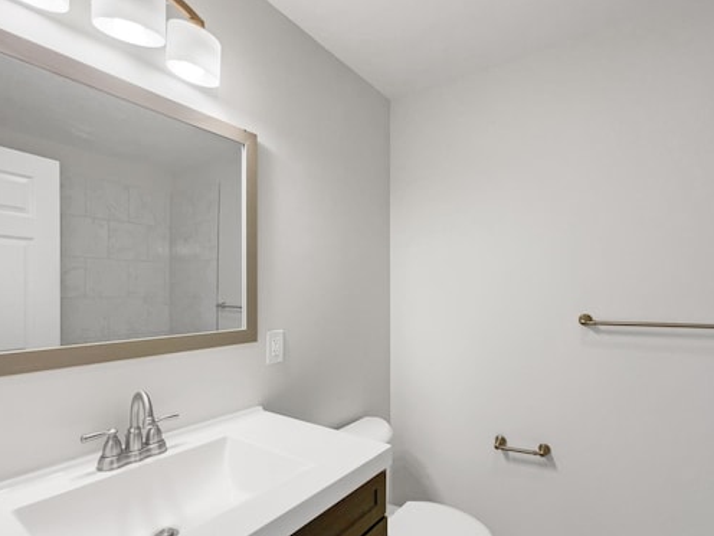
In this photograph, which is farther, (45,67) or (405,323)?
(405,323)

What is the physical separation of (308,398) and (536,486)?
3.51 ft

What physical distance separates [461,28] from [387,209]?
0.85m

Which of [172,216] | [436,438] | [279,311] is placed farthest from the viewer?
[436,438]

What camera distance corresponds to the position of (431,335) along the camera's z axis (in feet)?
6.48

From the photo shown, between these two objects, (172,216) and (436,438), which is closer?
(172,216)

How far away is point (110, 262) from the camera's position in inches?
40.2

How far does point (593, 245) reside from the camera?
1.58 metres

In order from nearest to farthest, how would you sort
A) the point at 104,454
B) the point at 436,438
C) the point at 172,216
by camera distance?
the point at 104,454 → the point at 172,216 → the point at 436,438

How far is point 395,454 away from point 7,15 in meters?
2.16

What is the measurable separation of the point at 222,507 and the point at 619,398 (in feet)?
4.83

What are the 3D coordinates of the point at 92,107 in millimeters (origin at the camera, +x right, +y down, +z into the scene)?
(-654, -393, 1012)

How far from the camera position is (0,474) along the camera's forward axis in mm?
805

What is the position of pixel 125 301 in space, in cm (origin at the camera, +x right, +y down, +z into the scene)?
(-61, 9, 104)

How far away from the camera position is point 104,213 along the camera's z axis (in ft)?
3.35

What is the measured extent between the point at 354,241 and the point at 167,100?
3.12 ft

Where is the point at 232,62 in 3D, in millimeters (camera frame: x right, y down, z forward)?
(-409, -668, 1348)

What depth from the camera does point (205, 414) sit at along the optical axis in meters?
1.18

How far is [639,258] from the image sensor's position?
1.49m

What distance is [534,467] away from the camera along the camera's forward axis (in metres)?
1.66

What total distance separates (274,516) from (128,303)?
0.68 m

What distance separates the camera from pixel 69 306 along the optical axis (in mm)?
934
